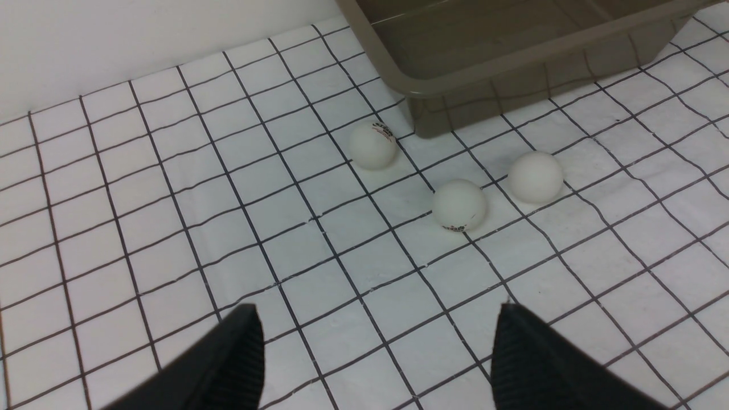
depth at point (171,114) (centimeters)	48.5
more distant of point (151,145) / point (683,282)	point (151,145)
distance from camera to point (216,104) (centimeters)	48.9
estimated depth of point (337,84) (centimeters)	49.7
point (101,165) camera depth (centimeters)	45.7
point (360,25) depth (centimeters)	40.2
Euclidean distance point (360,25) to point (171,114) (centimeters)	20.4
